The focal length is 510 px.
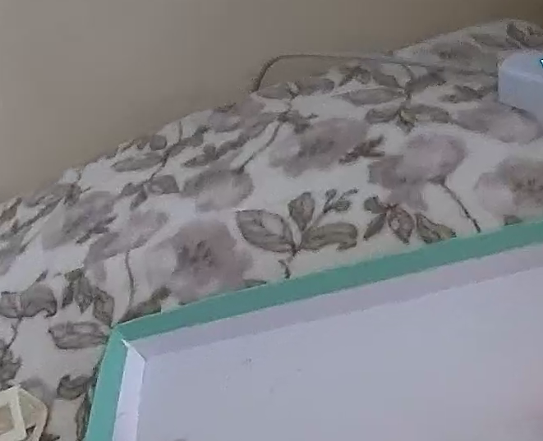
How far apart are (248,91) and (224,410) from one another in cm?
35.4

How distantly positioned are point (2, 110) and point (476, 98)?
1.511 ft

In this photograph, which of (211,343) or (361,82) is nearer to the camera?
(211,343)

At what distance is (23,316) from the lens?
1.140ft

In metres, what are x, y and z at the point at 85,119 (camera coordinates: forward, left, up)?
(0.505, 0.195, 0.112)

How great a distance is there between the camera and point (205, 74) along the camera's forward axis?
49.5cm

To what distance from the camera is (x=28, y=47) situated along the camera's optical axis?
17.78 inches

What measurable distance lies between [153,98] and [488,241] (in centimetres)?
38.1

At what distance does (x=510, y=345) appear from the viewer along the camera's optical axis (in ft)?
0.682

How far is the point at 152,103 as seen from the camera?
504 mm

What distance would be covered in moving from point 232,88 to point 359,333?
1.103ft

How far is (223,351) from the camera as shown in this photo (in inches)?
10.21

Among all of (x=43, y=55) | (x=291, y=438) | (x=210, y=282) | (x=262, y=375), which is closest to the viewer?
(x=291, y=438)

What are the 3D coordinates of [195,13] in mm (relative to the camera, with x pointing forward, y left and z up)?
(458, 73, 202)

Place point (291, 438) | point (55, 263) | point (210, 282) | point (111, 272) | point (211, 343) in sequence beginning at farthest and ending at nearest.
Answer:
1. point (55, 263)
2. point (111, 272)
3. point (210, 282)
4. point (211, 343)
5. point (291, 438)

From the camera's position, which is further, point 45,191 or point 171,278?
point 45,191

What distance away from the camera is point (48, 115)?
496 millimetres

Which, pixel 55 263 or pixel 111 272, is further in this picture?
pixel 55 263

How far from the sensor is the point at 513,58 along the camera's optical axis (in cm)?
33.8

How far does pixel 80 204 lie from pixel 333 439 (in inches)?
12.73

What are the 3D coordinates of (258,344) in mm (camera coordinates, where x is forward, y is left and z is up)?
(255, 7, -64)

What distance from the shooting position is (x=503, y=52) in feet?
1.324

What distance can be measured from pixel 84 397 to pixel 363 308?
0.560 ft
